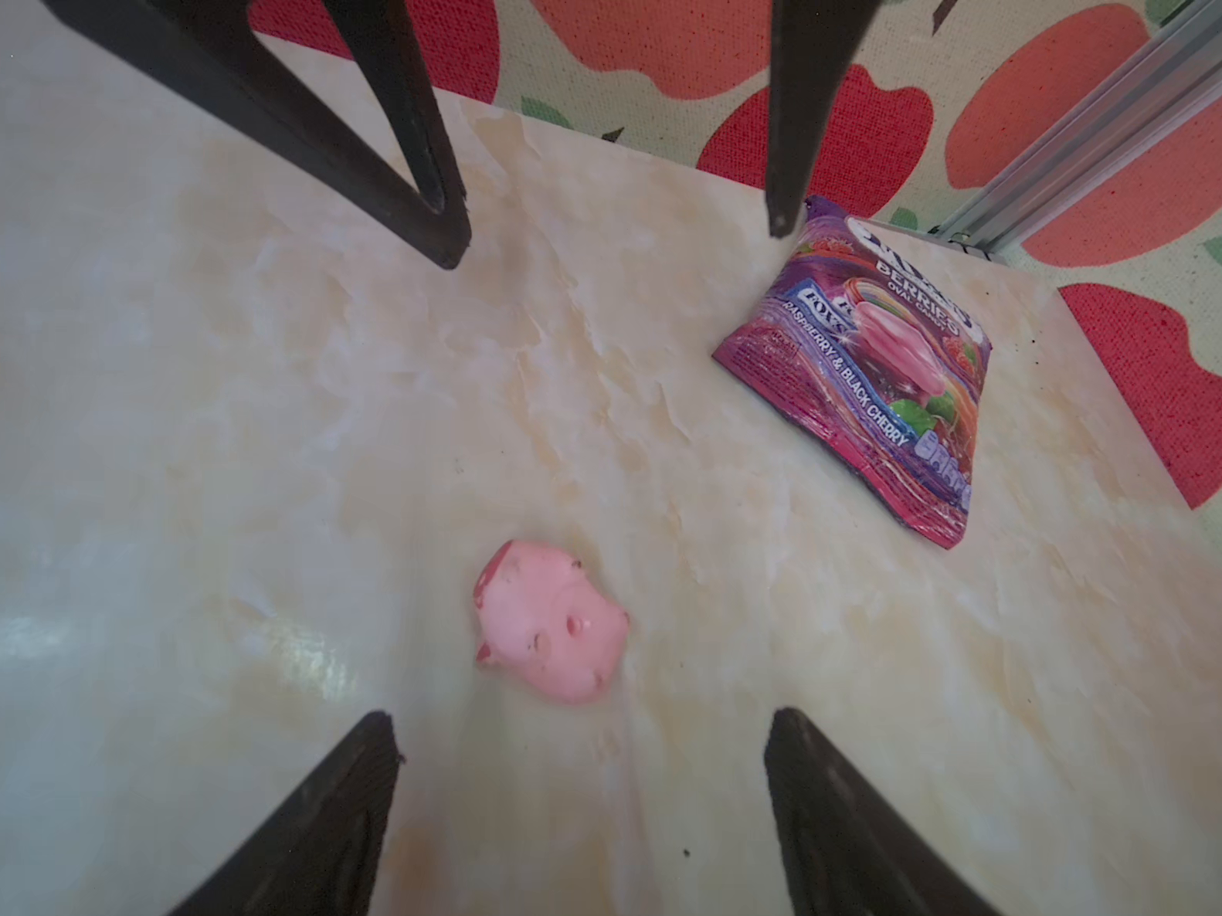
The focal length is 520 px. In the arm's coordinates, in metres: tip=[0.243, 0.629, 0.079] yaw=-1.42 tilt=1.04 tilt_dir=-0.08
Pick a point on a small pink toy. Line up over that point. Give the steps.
Small pink toy: pixel (555, 632)
Where the gripper would land: (496, 744)
Offset right in the image ≈ 0.007 m
Offset up in the image ≈ 0.023 m
Image right, in the arm's axes = (cos(yaw), sin(yaw)) = (cos(-1.42), sin(-1.42)) = (0.150, -0.989)
Image up, in the arm's axes = (-sin(yaw), cos(yaw)) = (0.989, 0.150)
Move = offset right · image right + offset up · image up = 0.007 · (0.150, -0.989) + 0.023 · (0.989, 0.150) = (0.024, -0.003) m
Goal = tip + move = (0.243, 0.629) + (0.024, -0.003) = (0.267, 0.626) m
Distance to move = √(0.024² + (-0.003)²) = 0.024 m
Lined up before moving (within 0.02 m)? 0.024 ≥ 0.02, so no
